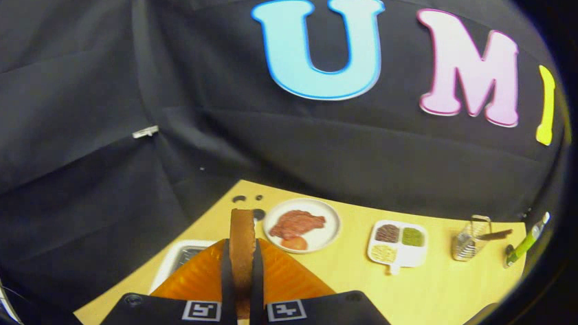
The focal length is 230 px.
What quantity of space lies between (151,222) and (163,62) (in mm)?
725

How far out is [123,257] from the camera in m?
0.626

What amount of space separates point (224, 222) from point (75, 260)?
59.6cm

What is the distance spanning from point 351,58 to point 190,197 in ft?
2.744

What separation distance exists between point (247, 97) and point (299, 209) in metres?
0.395

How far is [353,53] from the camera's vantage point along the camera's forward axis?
0.453 meters

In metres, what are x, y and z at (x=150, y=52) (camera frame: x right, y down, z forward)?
(-0.489, -0.469, 0.616)

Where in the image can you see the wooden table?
(439, 296)

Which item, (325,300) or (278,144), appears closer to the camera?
(325,300)

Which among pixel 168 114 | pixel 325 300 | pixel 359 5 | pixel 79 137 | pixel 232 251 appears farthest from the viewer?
pixel 168 114

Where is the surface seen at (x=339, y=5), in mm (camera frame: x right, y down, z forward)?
(141, -404, 388)

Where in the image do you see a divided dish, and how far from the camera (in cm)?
[399,243], 46.8 cm

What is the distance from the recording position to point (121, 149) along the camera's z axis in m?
0.628

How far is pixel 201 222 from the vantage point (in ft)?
1.935

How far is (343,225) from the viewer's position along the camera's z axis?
0.568 m

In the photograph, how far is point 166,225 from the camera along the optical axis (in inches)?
32.50

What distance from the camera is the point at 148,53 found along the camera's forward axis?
2.019 ft

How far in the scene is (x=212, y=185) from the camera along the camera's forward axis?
0.881m

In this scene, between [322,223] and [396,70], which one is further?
[322,223]

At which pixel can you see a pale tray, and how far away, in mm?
(181, 254), 304 mm
